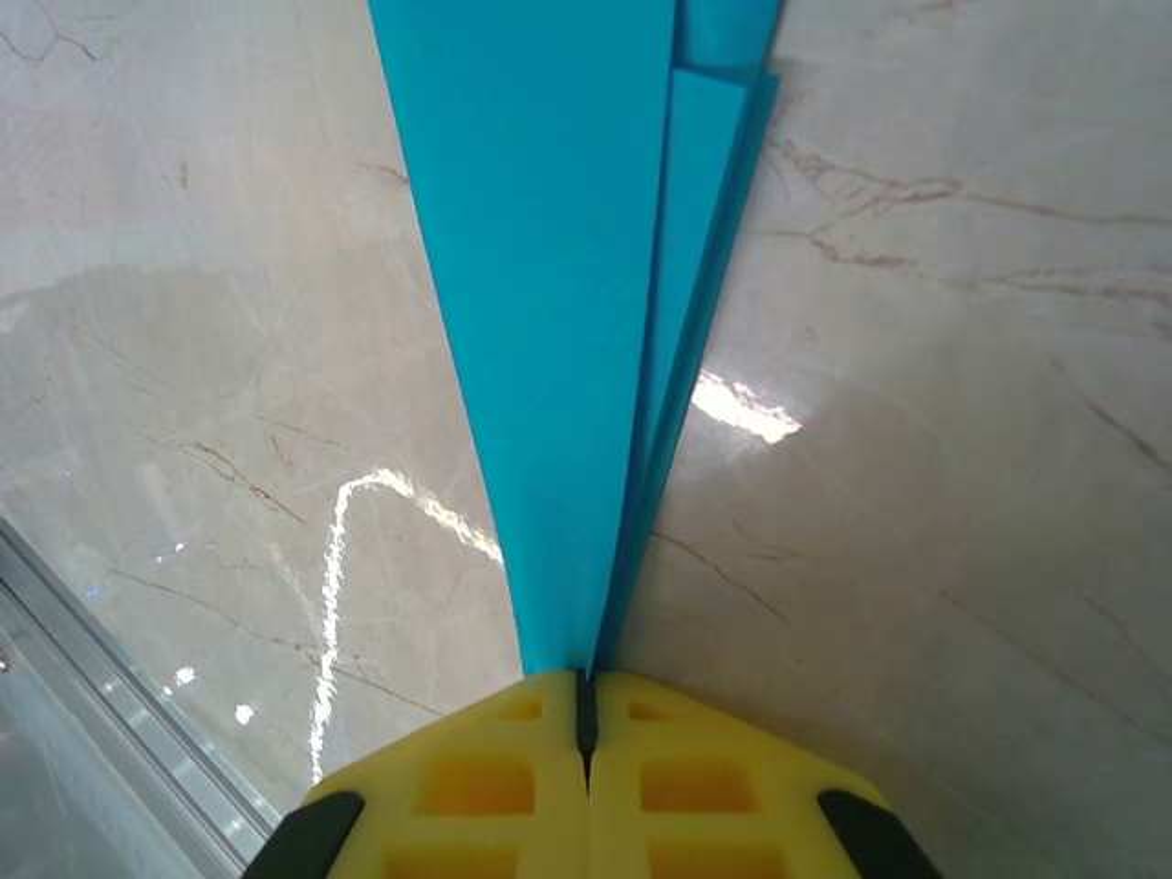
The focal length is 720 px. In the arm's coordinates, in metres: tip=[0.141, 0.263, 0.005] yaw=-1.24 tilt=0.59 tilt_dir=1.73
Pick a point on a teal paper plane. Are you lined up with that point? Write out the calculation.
Teal paper plane: at (550, 275)
Spot straight below the gripper: (596, 705)
Offset right in the picture ~ -0.003 m
Offset up in the picture ~ 0.056 m
Picture right, in the arm's axes = (cos(yaw), sin(yaw)) = (cos(-1.24), sin(-1.24)) = (0.325, -0.946)
Picture up, in the arm's axes = (-sin(yaw), cos(yaw)) = (0.946, 0.325)
Move = offset right * picture right + offset up * picture up = -0.003 * (0.325, -0.946) + 0.056 * (0.946, 0.325) = (0.052, 0.021) m
New position = tip + move = (0.141, 0.263) + (0.052, 0.021) = (0.193, 0.284) m
Length of the move = sqrt(0.052**2 + 0.021**2) = 0.056 m
Lined up (within 0.02 m)? 0.056 >= 0.02, so no
